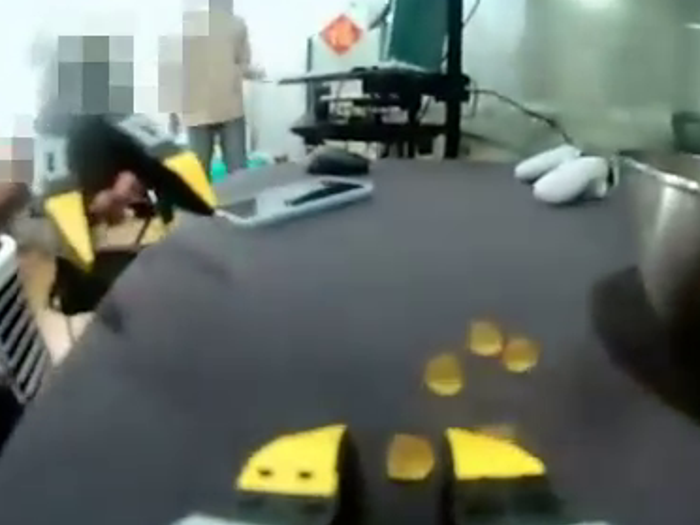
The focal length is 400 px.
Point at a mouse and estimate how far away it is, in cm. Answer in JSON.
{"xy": [330, 160], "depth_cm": 54.5}
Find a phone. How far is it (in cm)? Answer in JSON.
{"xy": [305, 198], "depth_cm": 38.8}
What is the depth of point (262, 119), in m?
3.473
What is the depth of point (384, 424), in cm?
13.1
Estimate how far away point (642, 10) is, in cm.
53.3
